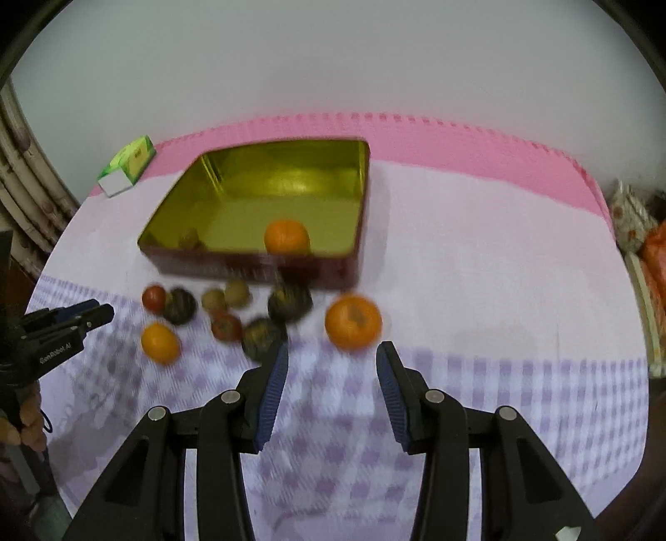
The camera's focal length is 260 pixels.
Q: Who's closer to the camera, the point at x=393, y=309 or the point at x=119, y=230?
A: point at x=393, y=309
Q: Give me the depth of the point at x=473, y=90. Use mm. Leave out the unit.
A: 300
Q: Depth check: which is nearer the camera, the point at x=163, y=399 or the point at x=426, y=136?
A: point at x=163, y=399
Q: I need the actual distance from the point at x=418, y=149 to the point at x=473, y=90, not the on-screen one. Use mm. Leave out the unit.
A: 181
